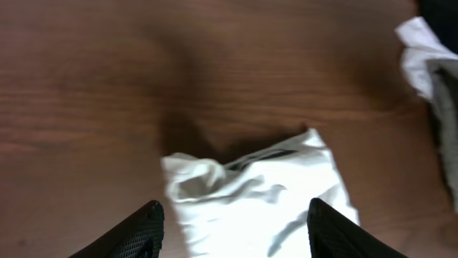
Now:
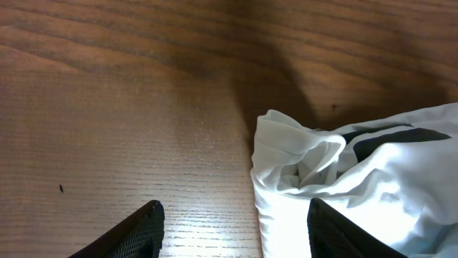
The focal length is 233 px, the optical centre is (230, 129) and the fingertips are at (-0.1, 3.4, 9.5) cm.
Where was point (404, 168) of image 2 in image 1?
[269, 176]
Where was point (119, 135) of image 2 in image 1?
[72, 191]
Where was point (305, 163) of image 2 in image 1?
[201, 183]
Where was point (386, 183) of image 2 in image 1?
[255, 186]
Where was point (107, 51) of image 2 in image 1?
[62, 132]
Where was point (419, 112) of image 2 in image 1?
[289, 141]
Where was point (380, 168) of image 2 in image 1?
[253, 177]
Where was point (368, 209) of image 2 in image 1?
[242, 203]
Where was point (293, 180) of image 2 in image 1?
[191, 192]
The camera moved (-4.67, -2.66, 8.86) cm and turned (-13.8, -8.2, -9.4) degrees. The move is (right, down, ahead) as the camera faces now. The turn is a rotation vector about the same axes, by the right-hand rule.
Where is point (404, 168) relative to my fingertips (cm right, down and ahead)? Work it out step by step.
In image 1: (269, 176)
Lens distortion: small
Corrected for the turn = (269, 176) rotated by (13.8, 8.2, 9.4) degrees = (299, 129)
Shift in x = 299 - 404 = -105 px
Pixels from centre = 299 - 230 = 69 px
Depth = (focal length · move right - pixels from centre · move ahead) / shift = (233 · (-4.67) - 69 · 8.86) / (-105) = (-1088.11 - 611.34) / (-105) = -1699.45 / (-105) = 16.2 cm
Right of the camera = (x - centre x) · depth / focal length = (404 - 230) · 16.2 / 233 = 12.1 cm
Down from the camera = (y - centre y) · depth / focal length = (168 - 129) · 16.2 / 233 = 2.7 cm
Offset = (right, down, depth) - fingertips = (12.1, 2.7, 16.2) - (-0.1, 3.4, 9.5) = (12.2, -0.7, 6.7) cm
Between the fingers? no
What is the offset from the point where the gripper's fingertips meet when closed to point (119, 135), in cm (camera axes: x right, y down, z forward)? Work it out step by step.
In image 1: (72, 191)
Lens distortion: small
Corrected for the turn = (72, 191) rotated by (13.8, 8.2, 9.4) degrees = (117, 110)
Shift in y = 110 - 135 = -25 px
Pixels from centre = 110 - 129 = -19 px
Depth = (focal length · move down - pixels from centre · move ahead) / shift = (233 · (-2.66) - (-19) · 8.86) / (-25) = (-619.78 - (-168.34)) / (-25) = -451.44 / (-25) = 18.1 cm
Right of the camera = (x - centre x) · depth / focal length = (119 - 230) · 18.1 / 233 = -8.6 cm
Down from the camera = (y - centre y) · depth / focal length = (135 - 129) · 18.1 / 233 = 0.5 cm
Offset = (right, down, depth) - fingertips = (-8.6, 0.5, 18.1) - (-0.1, 3.4, 9.5) = (-8.5, -2.9, 8.6) cm
Between the fingers? no
